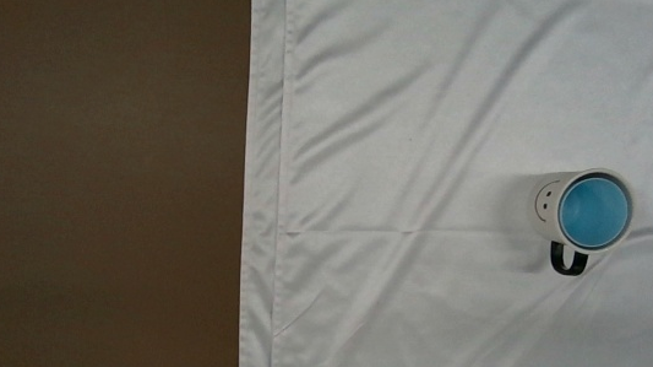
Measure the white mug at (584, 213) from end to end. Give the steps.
Real span ~ 9.7 cm
Endpoints: (564, 172), (602, 250)
Apparent span = sqrt((602 - 564)**2 + (250 - 172)**2) = 87 px
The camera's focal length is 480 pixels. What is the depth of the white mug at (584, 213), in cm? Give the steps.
Distance = focal length * real span / apparent span = 480 * 9.7 / 87 = 53.5 cm
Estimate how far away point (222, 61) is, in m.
0.572
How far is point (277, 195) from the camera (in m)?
0.593
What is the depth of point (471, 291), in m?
0.617
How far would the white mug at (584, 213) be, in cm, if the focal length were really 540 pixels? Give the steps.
Distance = focal length * real span / apparent span = 540 * 9.7 / 87 = 60.2 cm
